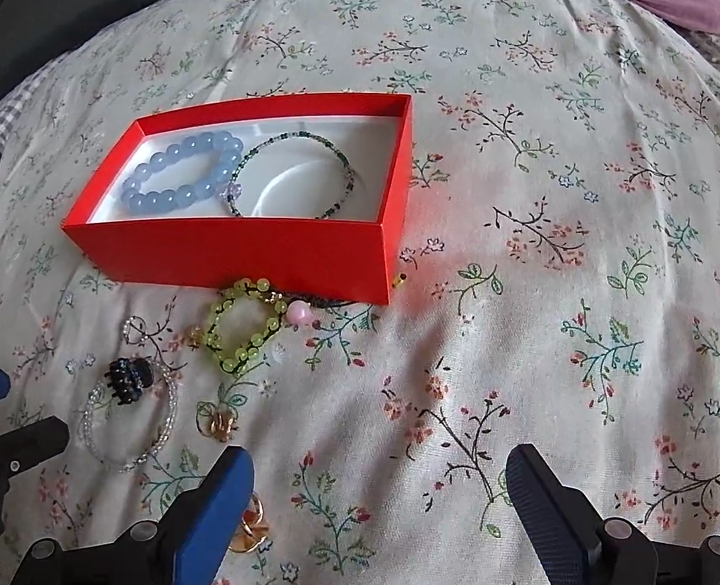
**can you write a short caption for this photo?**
a robot gripper reaches toward beaded jewelry and an open box on a floral cloth.

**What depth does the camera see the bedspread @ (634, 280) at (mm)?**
171 millimetres

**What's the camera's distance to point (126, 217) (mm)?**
187 millimetres

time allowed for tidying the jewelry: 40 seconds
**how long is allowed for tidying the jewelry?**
the time allowed is 40 seconds.

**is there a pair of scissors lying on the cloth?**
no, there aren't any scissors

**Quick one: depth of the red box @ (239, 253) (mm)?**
168 millimetres

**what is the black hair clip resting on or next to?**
the clear beaded bracelet

